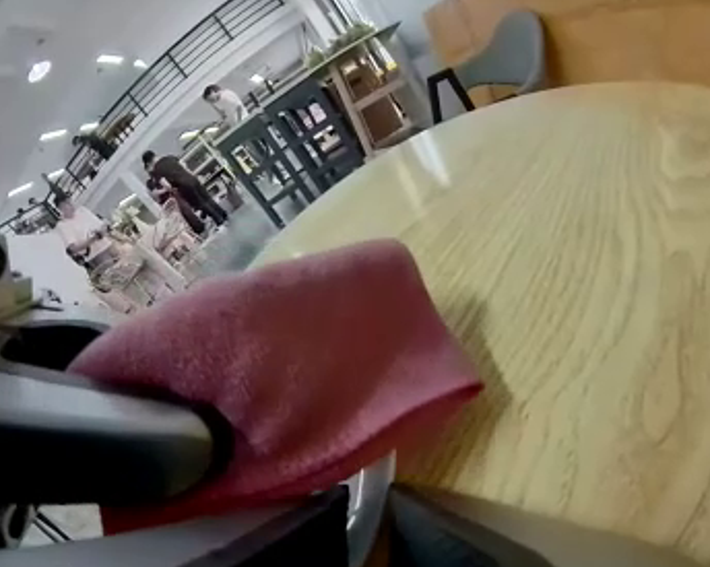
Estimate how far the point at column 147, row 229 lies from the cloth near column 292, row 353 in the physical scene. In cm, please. 352.6 cm
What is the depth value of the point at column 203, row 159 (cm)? 480.0 cm
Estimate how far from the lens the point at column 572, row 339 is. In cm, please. 10.5 cm
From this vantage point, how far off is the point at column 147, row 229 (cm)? 287.1 cm
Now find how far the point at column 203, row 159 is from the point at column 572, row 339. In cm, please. 574.8 cm
